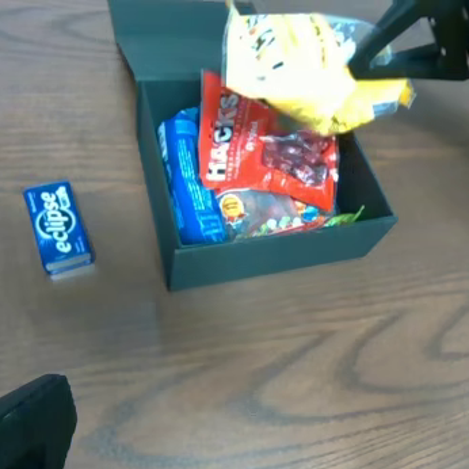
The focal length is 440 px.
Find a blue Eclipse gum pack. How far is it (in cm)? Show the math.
Pixel: (49, 198)
Opposite edges: (43, 184), (71, 269)
Apparent size = sqrt((71 - 43)**2 + (269 - 184)**2) = 89 px
Actual size ~ 8.1 cm
Distance from the camera = focal length * actual size / apparent size = 440 * 8.1 / 89 = 40.0 cm
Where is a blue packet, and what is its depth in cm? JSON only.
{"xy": [201, 225], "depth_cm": 38.0}
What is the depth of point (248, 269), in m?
0.399
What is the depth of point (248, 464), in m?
0.341
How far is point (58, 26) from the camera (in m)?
0.521
